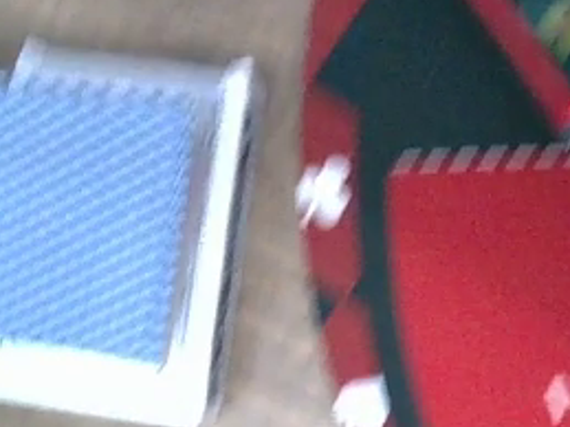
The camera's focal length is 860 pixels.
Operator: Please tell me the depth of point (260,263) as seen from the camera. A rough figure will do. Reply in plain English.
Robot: About 240 mm.
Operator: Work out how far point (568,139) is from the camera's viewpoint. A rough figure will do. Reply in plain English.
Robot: About 226 mm from the camera.
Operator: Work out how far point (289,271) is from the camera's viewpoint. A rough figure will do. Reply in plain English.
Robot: 237 mm.
